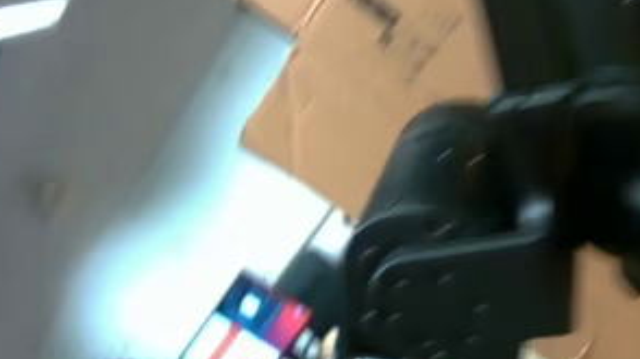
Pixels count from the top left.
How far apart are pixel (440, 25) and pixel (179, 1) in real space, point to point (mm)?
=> I get 3272 millimeters.
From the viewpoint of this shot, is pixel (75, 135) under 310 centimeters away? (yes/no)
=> no
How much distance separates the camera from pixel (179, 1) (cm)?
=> Roughly 394.5 centimeters.
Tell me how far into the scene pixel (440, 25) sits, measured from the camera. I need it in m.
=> Roughly 0.875 meters.
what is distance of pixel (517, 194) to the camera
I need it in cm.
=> That's 19.3 centimeters.
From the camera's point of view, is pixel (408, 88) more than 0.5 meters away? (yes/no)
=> yes
